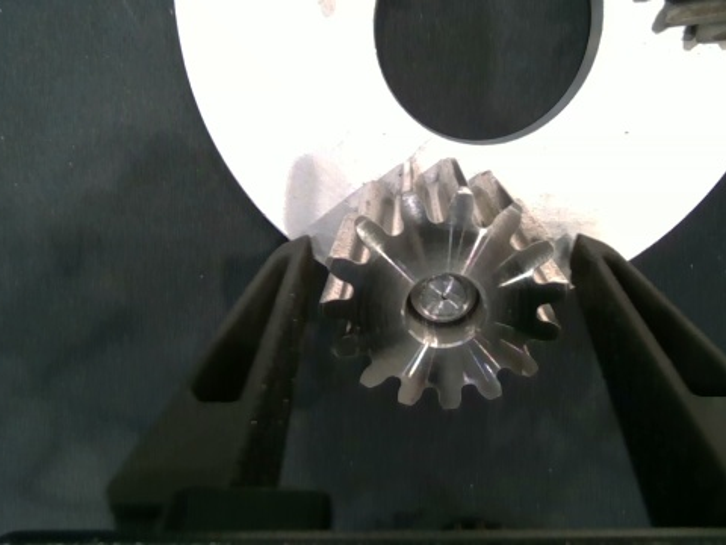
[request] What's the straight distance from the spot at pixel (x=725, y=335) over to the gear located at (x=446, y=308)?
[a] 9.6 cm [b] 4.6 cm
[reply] a
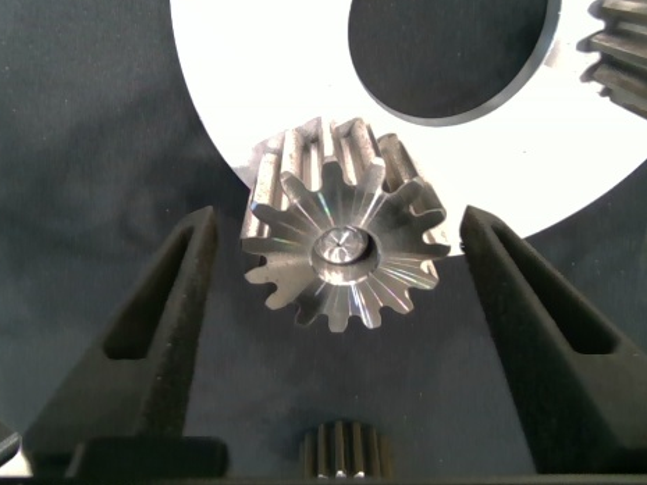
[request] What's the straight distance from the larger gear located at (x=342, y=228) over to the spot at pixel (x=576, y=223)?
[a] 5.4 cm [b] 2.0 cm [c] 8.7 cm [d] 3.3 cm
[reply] c
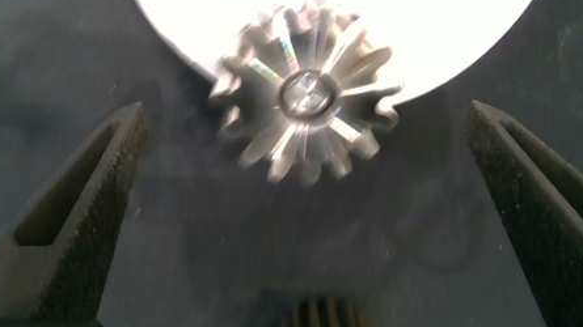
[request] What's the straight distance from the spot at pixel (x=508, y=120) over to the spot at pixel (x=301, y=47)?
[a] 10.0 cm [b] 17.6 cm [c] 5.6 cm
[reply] c
